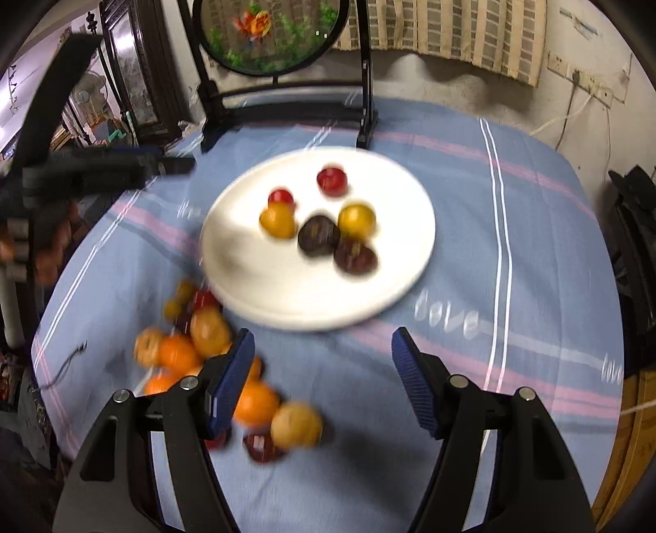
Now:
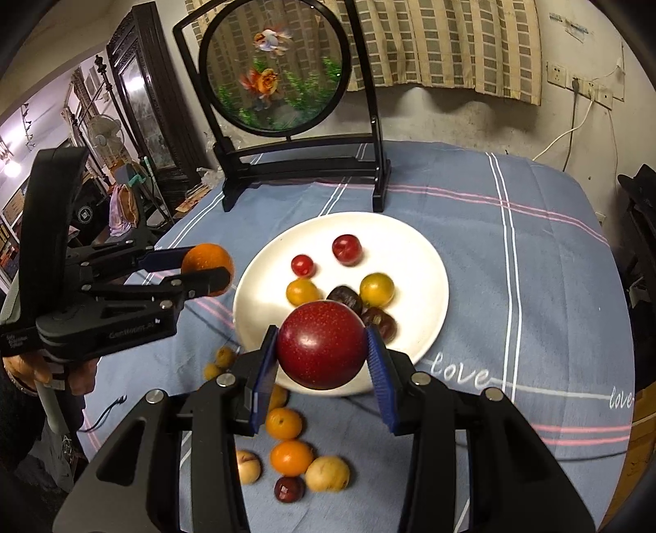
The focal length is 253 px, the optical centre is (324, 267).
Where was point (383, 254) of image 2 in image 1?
[365, 191]
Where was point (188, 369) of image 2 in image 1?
[148, 308]
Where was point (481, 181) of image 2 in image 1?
[470, 139]
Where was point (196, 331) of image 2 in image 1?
[159, 268]
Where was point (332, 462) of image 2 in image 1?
[302, 410]
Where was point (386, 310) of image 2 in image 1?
[367, 243]
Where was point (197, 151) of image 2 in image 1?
[181, 107]
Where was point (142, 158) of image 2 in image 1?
[124, 113]
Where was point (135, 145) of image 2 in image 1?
[119, 100]
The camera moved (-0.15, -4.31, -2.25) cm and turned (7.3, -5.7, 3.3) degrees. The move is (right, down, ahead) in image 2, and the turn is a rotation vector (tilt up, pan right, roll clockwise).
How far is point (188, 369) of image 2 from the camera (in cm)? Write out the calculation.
In image 1: (148, 308)
Lens distortion: too large to triangulate
Depth ≈ 28.6 cm
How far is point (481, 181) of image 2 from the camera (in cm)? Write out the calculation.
In image 1: (470, 139)
Lens distortion: too large to triangulate
Depth ≈ 37.7 cm
